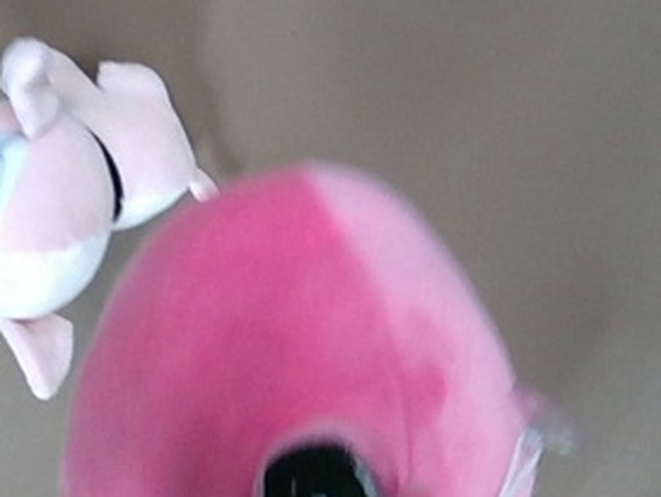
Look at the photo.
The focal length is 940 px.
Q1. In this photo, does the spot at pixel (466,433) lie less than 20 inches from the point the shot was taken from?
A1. yep

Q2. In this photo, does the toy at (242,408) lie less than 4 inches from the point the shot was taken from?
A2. nope

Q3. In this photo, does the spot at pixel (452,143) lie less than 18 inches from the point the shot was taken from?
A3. nope

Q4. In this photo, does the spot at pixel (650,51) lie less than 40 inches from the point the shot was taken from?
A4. yep

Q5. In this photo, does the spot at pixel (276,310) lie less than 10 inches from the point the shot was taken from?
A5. yep

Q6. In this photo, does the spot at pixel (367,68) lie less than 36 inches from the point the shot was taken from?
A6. yep

